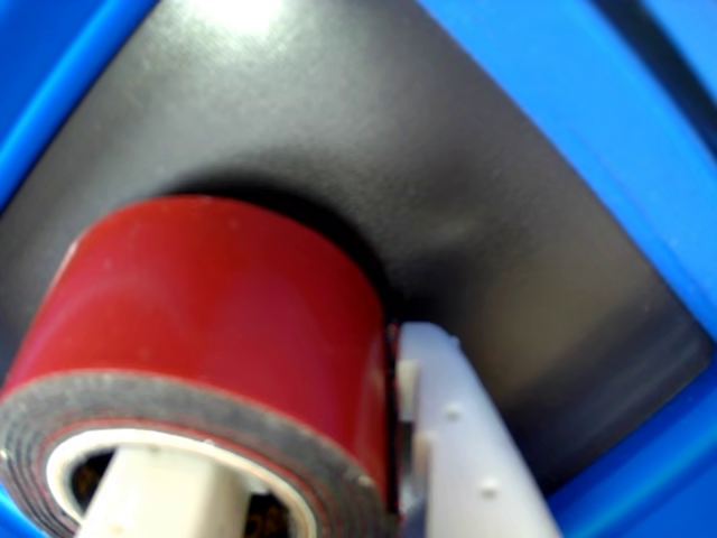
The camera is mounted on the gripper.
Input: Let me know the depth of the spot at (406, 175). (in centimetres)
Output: The distance from the camera to the spot at (406, 175) is 10.4 cm.
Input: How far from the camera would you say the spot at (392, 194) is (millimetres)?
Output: Measured from the camera, the spot at (392, 194) is 106 mm away.
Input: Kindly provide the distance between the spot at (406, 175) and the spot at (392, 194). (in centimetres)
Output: As the crow flies, the spot at (406, 175) to the spot at (392, 194) is 0.8 cm.
